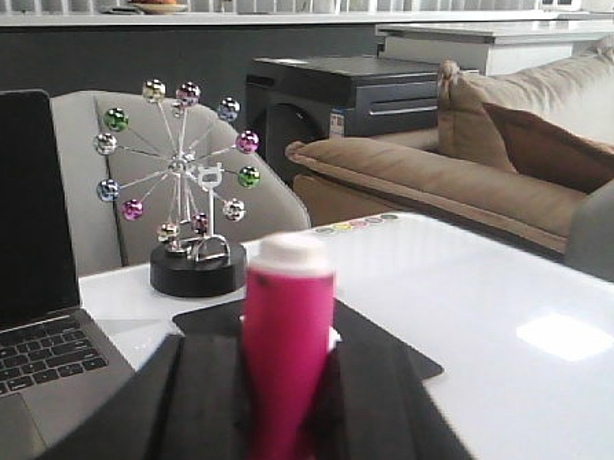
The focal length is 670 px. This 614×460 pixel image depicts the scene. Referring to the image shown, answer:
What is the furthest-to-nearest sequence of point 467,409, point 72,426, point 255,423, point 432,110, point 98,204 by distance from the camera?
point 432,110, point 98,204, point 467,409, point 72,426, point 255,423

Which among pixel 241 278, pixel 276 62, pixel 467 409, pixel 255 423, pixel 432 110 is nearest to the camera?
pixel 255 423

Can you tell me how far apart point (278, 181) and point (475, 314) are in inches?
14.74

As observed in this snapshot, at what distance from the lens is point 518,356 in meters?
0.591

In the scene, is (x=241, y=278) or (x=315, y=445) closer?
(x=315, y=445)

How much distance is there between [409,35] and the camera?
7.751 feet

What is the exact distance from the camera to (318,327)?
0.107 meters

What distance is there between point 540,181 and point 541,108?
581 millimetres

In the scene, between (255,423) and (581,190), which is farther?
(581,190)

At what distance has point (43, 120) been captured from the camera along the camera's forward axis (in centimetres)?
59.5

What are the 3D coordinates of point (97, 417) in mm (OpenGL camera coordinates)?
(-27, -24, -86)

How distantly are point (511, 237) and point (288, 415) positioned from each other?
1252 millimetres

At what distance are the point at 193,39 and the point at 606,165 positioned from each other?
8.158 ft

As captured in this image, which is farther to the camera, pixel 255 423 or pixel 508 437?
pixel 508 437

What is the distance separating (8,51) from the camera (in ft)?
9.503

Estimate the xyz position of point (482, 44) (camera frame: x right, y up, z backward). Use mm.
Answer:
(544, 575, -2131)

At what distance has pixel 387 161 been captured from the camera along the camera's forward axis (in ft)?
5.179

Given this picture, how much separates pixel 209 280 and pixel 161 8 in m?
2.880

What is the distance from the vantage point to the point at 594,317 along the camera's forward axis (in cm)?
66.4

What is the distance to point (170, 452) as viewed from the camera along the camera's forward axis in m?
0.084

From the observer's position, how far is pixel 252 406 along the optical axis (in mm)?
108

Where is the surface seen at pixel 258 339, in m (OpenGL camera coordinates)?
(-0.008, -0.017, -0.107)

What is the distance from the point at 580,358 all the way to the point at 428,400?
0.542 m
